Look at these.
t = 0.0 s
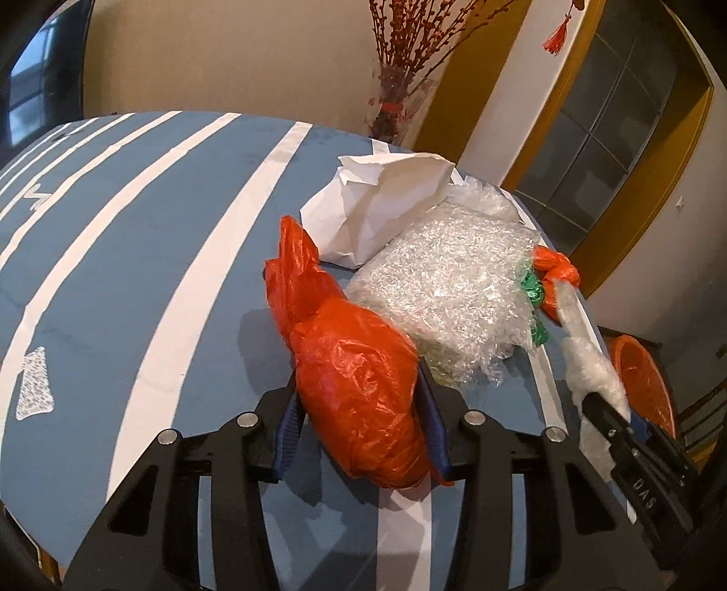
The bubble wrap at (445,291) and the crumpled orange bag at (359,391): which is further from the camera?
The bubble wrap.
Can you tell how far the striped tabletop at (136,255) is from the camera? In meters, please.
Roughly 0.151m.
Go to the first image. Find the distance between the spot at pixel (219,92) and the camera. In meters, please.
Roughly 0.638m.
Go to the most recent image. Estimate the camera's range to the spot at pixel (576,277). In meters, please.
Roughly 0.263m.
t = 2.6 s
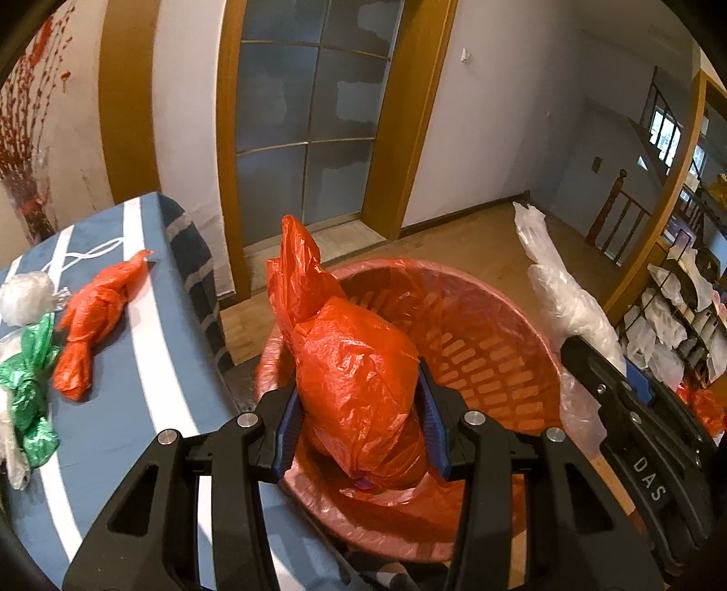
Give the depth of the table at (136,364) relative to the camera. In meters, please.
Roughly 0.152m.
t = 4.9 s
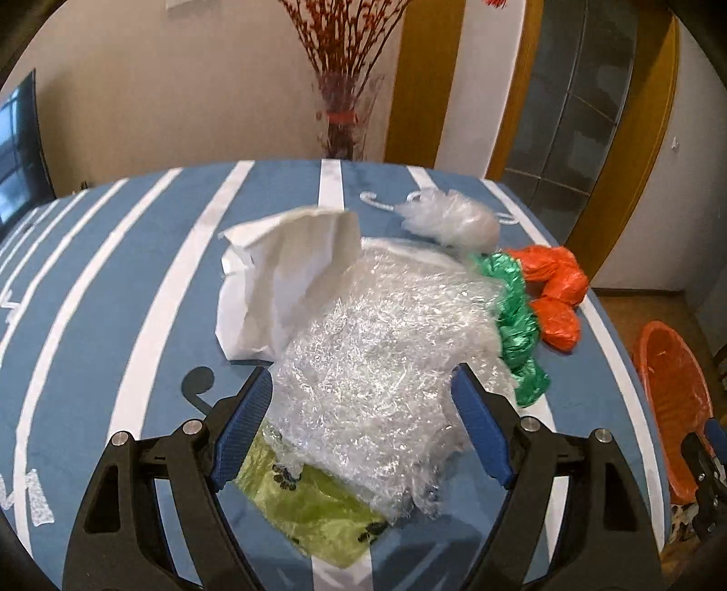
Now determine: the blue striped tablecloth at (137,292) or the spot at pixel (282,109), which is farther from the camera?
The spot at pixel (282,109).
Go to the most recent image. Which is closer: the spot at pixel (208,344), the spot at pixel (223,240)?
The spot at pixel (208,344).
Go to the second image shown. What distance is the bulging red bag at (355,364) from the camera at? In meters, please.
Roughly 0.091m.
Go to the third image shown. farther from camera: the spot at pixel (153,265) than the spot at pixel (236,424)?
Yes.
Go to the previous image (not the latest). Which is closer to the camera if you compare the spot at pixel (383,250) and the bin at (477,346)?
The bin at (477,346).
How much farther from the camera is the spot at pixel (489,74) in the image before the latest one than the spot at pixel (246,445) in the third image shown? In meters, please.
1.160m.
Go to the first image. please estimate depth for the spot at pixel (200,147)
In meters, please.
Roughly 0.271m.
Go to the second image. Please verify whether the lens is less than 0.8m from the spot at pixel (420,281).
Yes.
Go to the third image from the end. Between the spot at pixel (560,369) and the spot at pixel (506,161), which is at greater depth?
The spot at pixel (506,161).
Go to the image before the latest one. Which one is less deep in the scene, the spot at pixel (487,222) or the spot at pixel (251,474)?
The spot at pixel (251,474).
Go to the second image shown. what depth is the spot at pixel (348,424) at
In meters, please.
Roughly 0.084m.
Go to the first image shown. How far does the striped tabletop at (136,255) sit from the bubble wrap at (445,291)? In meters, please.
Roughly 0.208m.
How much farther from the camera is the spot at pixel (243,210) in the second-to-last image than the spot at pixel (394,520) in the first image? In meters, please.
1.131m.
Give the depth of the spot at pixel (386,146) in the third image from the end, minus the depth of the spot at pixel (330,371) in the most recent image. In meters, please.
0.307m.
